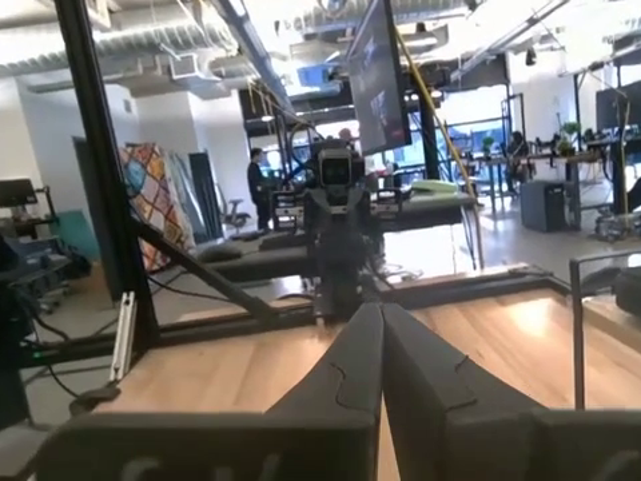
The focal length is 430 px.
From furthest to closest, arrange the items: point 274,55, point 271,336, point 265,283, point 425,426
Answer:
point 274,55, point 265,283, point 271,336, point 425,426

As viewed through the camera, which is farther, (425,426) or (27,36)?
(27,36)

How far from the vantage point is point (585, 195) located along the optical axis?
471.8 cm

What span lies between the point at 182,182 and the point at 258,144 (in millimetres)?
1071

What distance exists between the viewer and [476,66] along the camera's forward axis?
541.9 centimetres

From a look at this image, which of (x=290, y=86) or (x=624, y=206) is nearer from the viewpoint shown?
(x=624, y=206)

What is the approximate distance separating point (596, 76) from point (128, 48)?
17.013ft

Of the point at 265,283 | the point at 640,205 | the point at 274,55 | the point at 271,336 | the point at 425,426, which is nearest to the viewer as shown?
the point at 425,426

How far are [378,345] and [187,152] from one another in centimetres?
591.2

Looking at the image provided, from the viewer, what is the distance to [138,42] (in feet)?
14.80

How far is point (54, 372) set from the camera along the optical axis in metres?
0.77

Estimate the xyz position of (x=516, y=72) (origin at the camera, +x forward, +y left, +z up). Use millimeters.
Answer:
(5243, -2438, 2085)

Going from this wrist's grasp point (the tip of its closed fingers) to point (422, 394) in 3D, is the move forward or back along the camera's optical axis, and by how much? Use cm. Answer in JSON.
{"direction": "back", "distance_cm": 3.7}

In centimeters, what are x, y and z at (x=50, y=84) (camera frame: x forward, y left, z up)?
(443.4, 268.9, 155.1)

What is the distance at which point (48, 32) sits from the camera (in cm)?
412.4

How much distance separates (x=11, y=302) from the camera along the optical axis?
0.77 m

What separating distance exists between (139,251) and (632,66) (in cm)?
580.4

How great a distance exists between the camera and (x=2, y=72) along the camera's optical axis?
4242mm

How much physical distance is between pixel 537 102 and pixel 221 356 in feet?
18.30

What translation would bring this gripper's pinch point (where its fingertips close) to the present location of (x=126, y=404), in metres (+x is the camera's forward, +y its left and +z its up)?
(0.479, 0.275, -0.200)

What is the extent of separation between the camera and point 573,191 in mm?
4670

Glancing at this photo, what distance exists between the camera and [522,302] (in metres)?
0.71

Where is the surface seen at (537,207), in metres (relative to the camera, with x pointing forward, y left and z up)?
(4.829, -2.496, 0.375)

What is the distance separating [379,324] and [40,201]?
5089 mm

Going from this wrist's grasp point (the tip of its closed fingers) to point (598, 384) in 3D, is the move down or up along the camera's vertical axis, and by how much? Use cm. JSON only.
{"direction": "down", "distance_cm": 13.6}

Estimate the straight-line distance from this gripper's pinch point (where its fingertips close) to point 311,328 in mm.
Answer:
666

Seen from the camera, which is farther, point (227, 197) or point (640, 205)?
point (227, 197)
